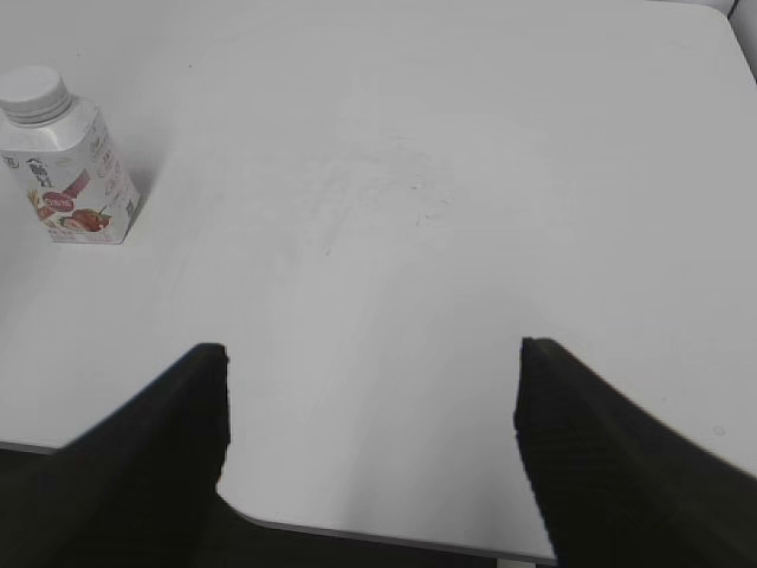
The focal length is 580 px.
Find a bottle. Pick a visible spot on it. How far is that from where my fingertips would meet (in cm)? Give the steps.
Where the fingertips would meet: at (375, 384), depth: about 12.1 cm
Bottle: at (75, 172), depth: about 38.6 cm
Ahead = object depth - fingertip depth = 38.6 - 12.1 = 26.5 cm
Right of the fingertips: about -20.1 cm
Down from the fingertips: about -8.5 cm
Distance = sqrt(ahead^2 + right^2 + down^2) = sqrt(26.5^2 + (-20.1)^2 + (-8.5)^2) = 34.3 cm
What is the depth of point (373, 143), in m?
0.515
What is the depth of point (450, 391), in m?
0.371
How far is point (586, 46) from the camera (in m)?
0.603
